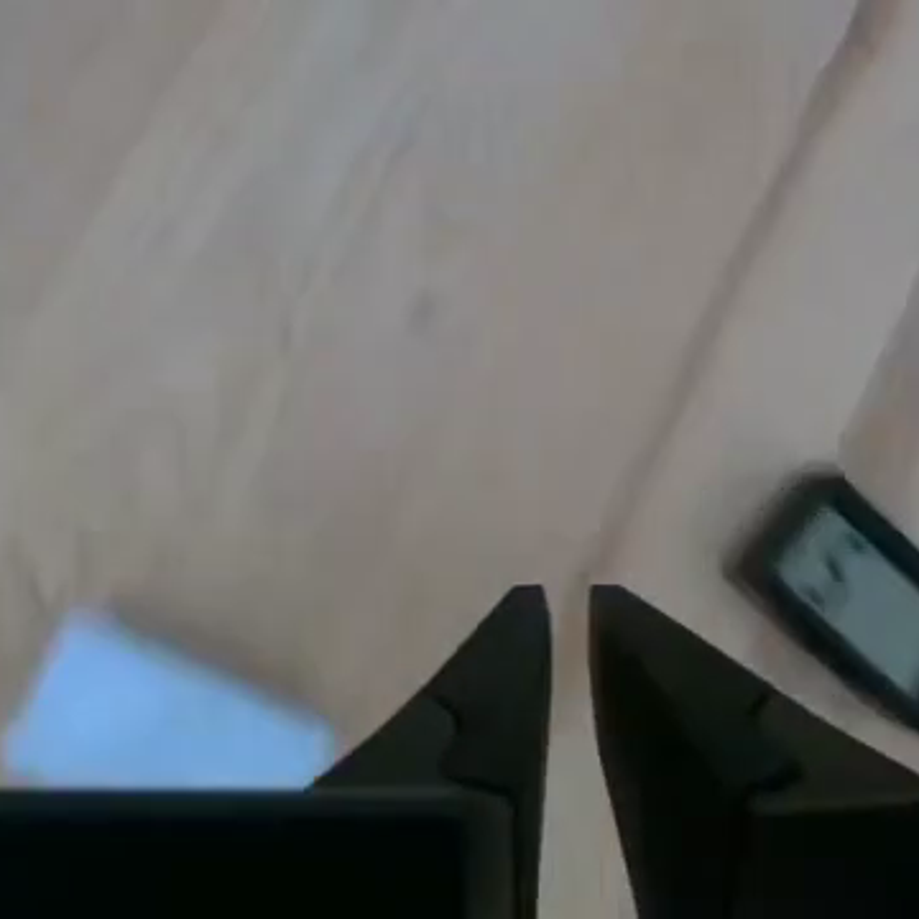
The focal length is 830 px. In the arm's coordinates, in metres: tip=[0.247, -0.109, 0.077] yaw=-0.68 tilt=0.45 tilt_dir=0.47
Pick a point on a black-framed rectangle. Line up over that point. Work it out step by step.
Black-framed rectangle: at (866, 596)
Going straight down, the gripper lands at: (457, 570)
Offset right in the image: about 0.096 m
Offset up in the image: about -0.007 m
Image right, in the arm's axes = (cos(yaw), sin(yaw)) = (cos(-0.68), sin(-0.68)) = (0.778, -0.629)
Image up, in the arm's axes = (-sin(yaw), cos(yaw)) = (0.629, 0.778)
Move = offset right * image right + offset up * image up = 0.096 * (0.778, -0.629) + (-0.007) * (0.629, 0.778) = (0.070, -0.066) m
Target = tip + move = (0.247, -0.109) + (0.070, -0.066) = (0.317, -0.175) m
Distance to move = sqrt(0.070^2 + (-0.066)^2) = 0.096 m
Already lined up (within 0.02 m)? 0.096 >= 0.02, so no
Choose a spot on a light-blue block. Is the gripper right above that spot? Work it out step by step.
Light-blue block: at (156, 716)
Going straight down, the gripper lands at: (457, 570)
Offset right in the image: about -0.064 m
Offset up in the image: about -0.029 m
Image right, in the arm's axes = (cos(yaw), sin(yaw)) = (cos(-0.68), sin(-0.68)) = (0.778, -0.629)
Image up, in the arm's axes = (-sin(yaw), cos(yaw)) = (0.629, 0.778)
Move = offset right * image right + offset up * image up = -0.064 * (0.778, -0.629) + (-0.029) * (0.629, 0.778) = (-0.068, 0.018) m
Target = tip + move = (0.247, -0.109) + (-0.068, 0.018) = (0.179, -0.091) m
Distance to move = sqrt((-0.068)^2 + 0.018^2) = 0.070 m
Lined up (within 0.02 m)? 0.070 >= 0.02, so no
